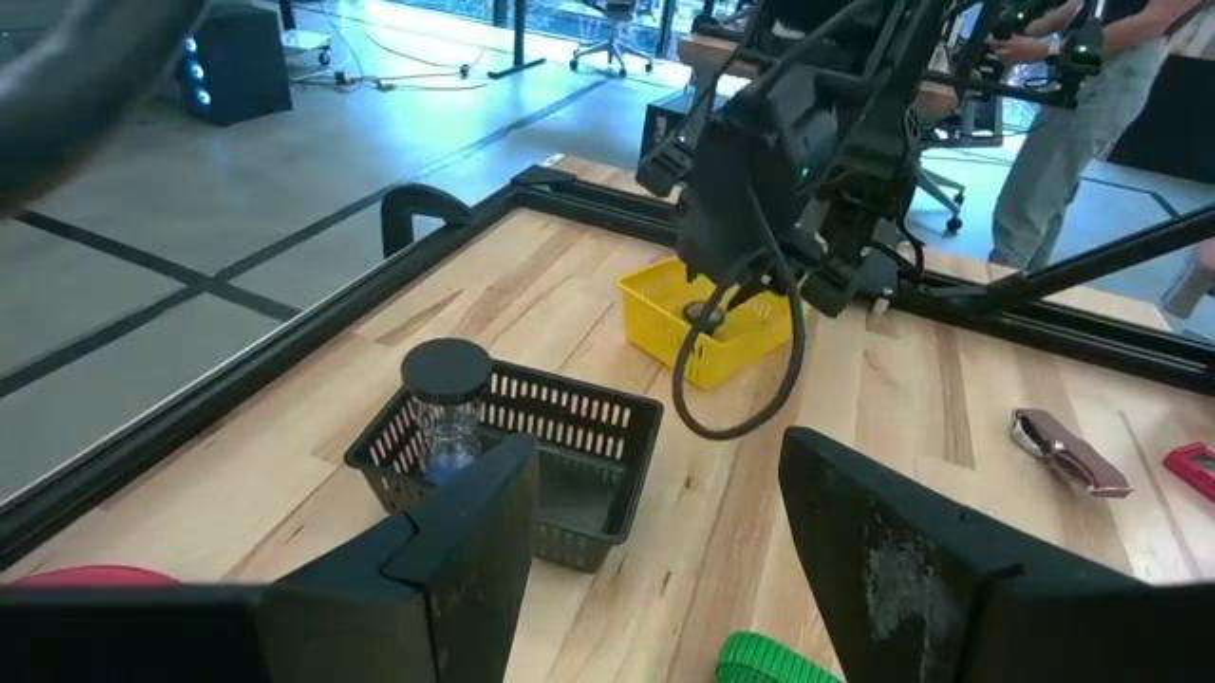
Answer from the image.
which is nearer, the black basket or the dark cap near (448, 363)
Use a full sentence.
In the comparison between the black basket and the dark cap near (448, 363), the closer to the camera is the dark cap.
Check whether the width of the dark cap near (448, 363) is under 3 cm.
No.
